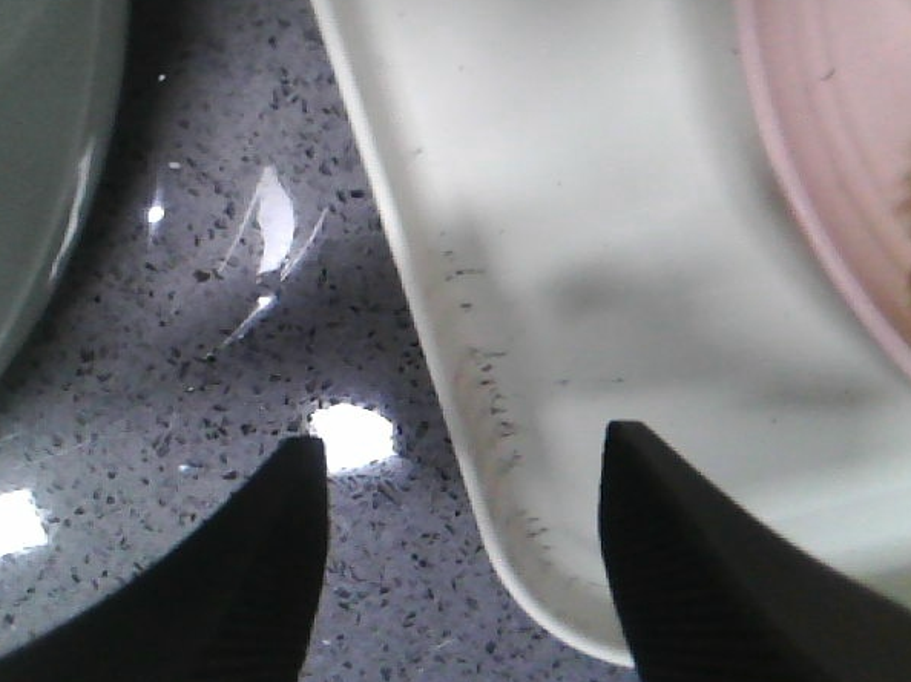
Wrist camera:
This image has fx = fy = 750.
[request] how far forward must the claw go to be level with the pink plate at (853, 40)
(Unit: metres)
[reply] 0.035 m
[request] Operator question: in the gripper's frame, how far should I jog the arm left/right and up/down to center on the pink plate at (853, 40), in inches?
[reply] Right 2.7 in, up 2.5 in
